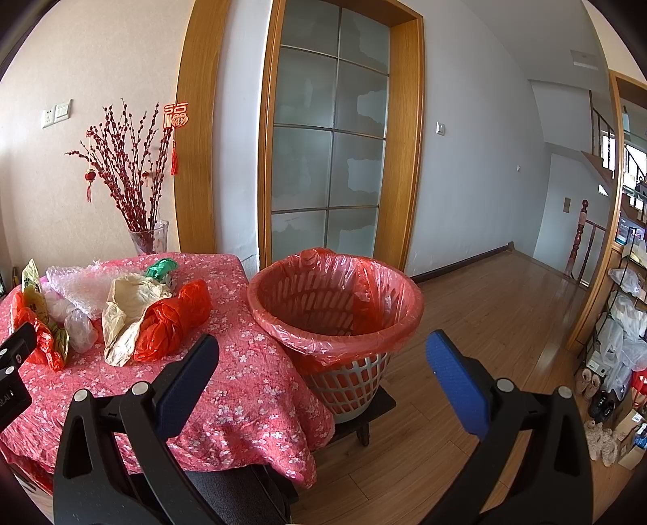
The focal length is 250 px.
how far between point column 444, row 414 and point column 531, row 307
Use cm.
159.9 cm

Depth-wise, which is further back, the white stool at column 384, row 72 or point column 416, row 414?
I'd need a view that shows the white stool, and this one doesn't.

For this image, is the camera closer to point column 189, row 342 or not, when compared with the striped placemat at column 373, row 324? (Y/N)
I don't see a striped placemat.

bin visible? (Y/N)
Y

